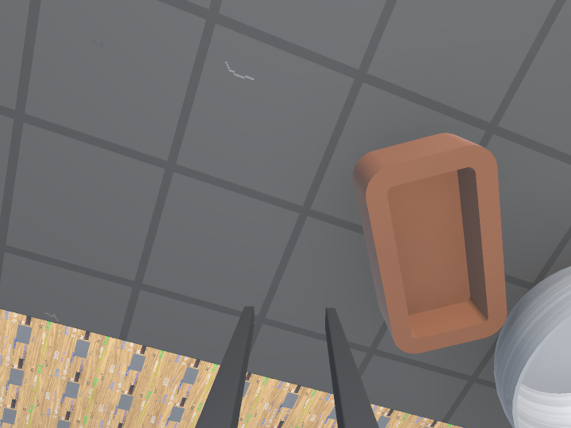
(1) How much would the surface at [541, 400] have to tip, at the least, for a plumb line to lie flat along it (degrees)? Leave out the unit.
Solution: 42
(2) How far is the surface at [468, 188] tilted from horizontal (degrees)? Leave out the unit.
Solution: 90
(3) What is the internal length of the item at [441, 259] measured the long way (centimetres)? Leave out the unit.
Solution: 6.9
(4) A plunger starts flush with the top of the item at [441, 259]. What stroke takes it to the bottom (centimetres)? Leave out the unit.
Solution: 1.6
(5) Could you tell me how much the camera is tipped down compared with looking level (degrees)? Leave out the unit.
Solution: 68
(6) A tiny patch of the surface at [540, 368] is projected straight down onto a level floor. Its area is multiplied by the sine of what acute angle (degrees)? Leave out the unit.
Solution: 90
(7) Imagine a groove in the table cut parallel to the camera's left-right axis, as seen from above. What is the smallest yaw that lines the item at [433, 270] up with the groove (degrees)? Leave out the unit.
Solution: 76
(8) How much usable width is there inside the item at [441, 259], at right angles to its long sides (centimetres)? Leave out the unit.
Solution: 3.2
